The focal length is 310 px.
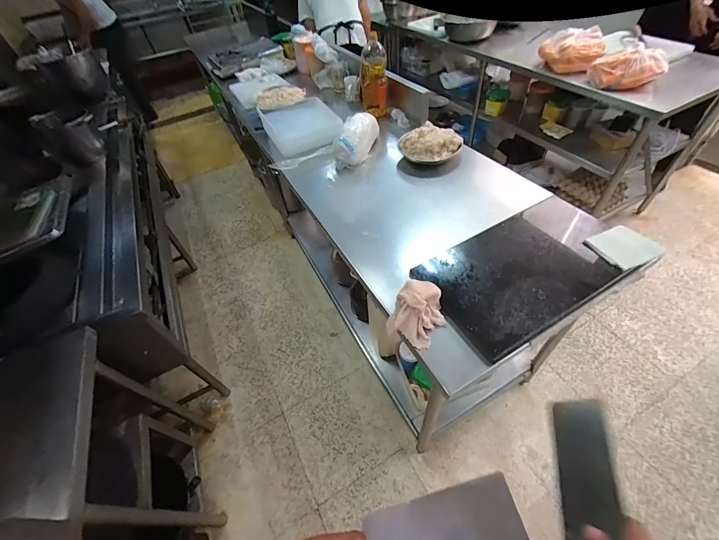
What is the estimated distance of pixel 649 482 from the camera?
3.889 ft

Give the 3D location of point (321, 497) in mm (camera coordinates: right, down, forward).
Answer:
(-155, 928, 1262)

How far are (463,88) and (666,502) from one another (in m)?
2.63

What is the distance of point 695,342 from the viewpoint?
153.7 cm

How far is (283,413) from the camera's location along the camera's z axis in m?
1.47

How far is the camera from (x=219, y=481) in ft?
4.29

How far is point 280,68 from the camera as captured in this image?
217.3 centimetres

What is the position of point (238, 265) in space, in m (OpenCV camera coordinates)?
(-0.867, -0.033, 2.222)

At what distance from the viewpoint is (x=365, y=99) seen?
1562 mm

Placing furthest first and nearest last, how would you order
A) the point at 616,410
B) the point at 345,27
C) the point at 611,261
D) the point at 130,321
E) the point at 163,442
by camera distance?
the point at 345,27 → the point at 616,410 → the point at 163,442 → the point at 130,321 → the point at 611,261

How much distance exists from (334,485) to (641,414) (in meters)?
1.35

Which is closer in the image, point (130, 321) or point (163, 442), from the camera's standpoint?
point (130, 321)

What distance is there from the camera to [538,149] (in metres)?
2.18

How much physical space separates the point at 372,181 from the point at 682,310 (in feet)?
6.00

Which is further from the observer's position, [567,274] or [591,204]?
[591,204]

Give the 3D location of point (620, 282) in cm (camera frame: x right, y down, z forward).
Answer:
(65.2, 3.2, 77.2)

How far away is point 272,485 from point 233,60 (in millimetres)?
2758

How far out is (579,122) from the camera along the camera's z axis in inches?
75.56

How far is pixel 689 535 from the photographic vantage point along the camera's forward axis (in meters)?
1.10

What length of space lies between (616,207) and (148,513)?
257.7 centimetres

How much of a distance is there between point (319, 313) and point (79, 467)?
124.1cm

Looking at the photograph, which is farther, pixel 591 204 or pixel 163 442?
pixel 591 204

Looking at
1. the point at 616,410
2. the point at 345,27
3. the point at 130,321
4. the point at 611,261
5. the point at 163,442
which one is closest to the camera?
the point at 611,261
